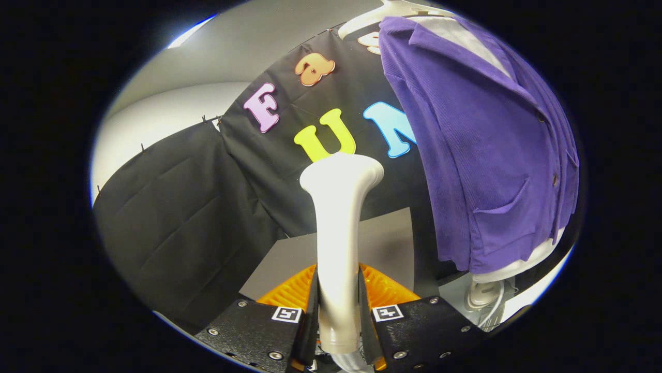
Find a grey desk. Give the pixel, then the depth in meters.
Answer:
(385, 243), 0.326 meters

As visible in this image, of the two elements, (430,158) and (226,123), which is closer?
(430,158)

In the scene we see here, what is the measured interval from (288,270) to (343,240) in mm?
401

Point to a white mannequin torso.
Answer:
[521, 265]

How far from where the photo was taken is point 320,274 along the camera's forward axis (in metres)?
0.114

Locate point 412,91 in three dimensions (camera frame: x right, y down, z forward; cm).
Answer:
(10.6, -15.9, 17.3)

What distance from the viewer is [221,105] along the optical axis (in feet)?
4.540

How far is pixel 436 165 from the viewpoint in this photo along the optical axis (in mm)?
222

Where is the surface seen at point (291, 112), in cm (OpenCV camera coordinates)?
(-23.5, -49.2, 78.3)

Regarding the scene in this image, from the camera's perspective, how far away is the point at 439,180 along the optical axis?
0.231m

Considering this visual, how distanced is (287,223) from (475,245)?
1.024 meters

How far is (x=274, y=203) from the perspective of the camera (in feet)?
3.410

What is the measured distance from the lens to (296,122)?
0.799 m

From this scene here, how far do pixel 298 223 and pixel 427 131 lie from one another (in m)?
0.970

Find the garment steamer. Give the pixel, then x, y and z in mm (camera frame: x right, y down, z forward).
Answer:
[338, 228], at (2, 31, 130)

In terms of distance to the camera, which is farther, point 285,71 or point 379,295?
point 285,71

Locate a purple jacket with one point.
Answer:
(481,155)

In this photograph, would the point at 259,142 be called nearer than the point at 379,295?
No

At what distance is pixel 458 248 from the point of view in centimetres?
25.5

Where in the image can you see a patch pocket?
(499, 228)

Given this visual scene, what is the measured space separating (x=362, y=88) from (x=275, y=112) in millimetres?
492

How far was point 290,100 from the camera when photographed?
2.481 ft
